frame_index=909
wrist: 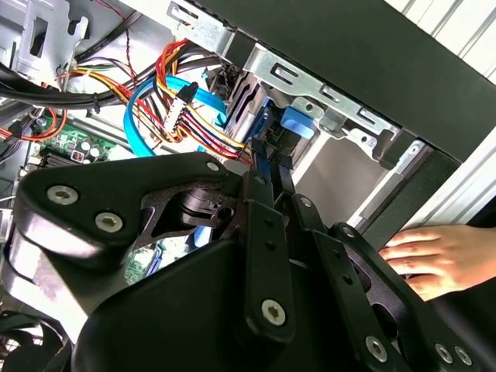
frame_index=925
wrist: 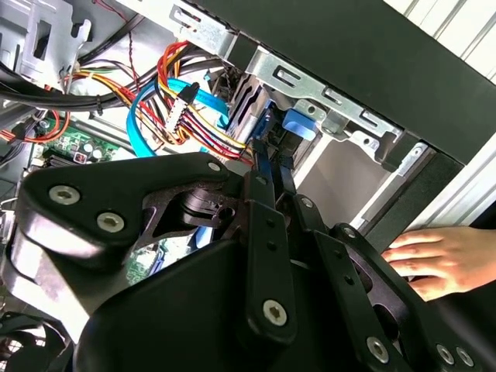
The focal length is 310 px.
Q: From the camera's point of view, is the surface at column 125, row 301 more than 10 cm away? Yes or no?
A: No.
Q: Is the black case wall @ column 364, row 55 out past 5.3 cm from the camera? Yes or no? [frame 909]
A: Yes.
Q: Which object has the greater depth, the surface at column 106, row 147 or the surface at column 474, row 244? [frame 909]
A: The surface at column 474, row 244.
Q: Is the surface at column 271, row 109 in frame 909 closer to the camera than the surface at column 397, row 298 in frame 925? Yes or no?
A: No.
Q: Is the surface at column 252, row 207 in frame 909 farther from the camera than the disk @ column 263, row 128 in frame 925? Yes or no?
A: No.
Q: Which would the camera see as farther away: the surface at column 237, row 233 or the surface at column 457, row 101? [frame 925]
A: The surface at column 457, row 101.
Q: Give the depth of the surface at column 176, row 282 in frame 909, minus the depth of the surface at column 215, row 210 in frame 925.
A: -4.5 cm.
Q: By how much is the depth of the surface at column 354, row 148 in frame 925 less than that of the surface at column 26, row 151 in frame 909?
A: 5.7 cm.
